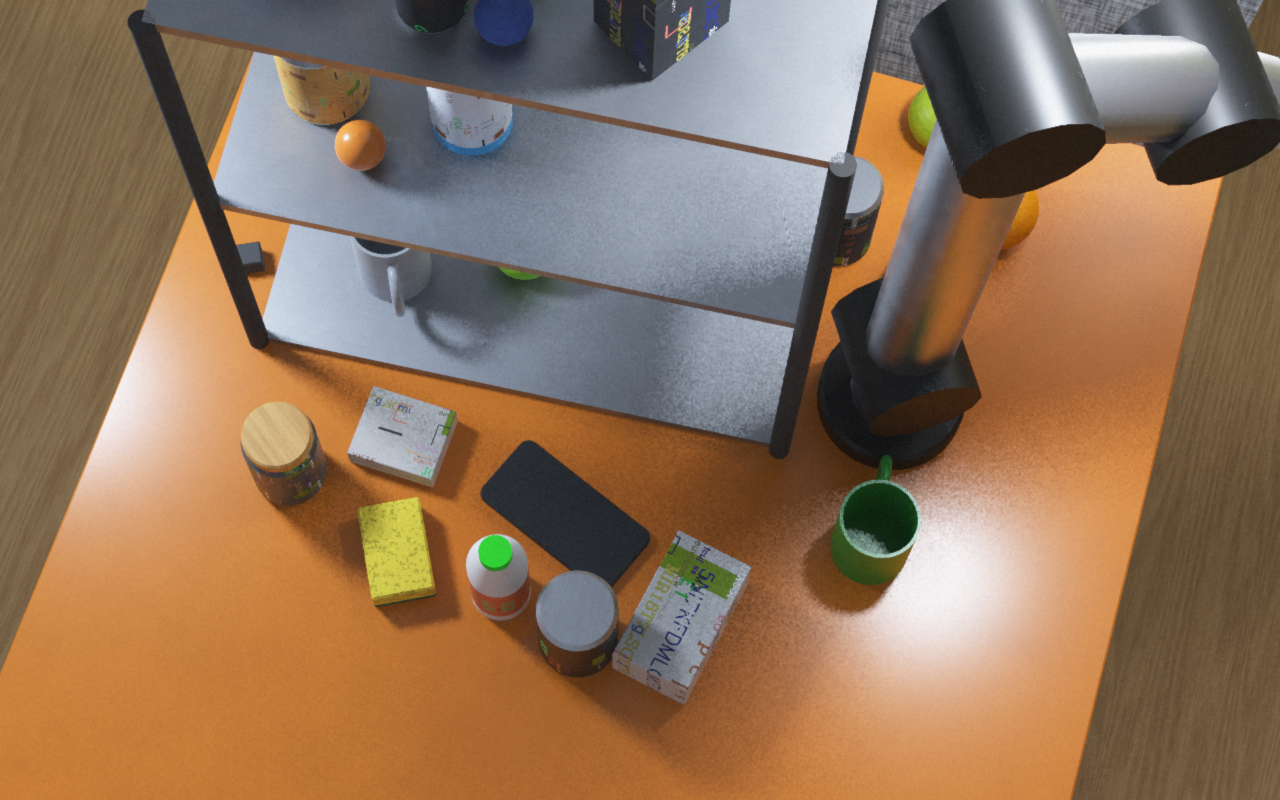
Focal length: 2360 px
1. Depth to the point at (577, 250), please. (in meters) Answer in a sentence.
The estimated depth of the point at (577, 250) from the camera is 1.98 m.
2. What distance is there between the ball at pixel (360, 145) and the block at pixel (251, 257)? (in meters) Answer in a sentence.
As the crow flies, the ball at pixel (360, 145) to the block at pixel (251, 257) is 0.37 m.
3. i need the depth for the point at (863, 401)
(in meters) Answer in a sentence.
Along the camera's viewing axis, the point at (863, 401) is 2.14 m out.
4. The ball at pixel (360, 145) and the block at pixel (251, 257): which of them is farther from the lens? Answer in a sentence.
Depth comparison of the ball at pixel (360, 145) and the block at pixel (251, 257): the farther is the block.
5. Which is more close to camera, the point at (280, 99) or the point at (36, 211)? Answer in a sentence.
Between the point at (280, 99) and the point at (36, 211), the lens is nearest to the point at (280, 99).
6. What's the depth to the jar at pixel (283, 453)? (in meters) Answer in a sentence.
The camera is separated from the jar at pixel (283, 453) by 2.14 m.
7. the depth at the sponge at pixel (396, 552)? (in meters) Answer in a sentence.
The depth at the sponge at pixel (396, 552) is 2.19 m.
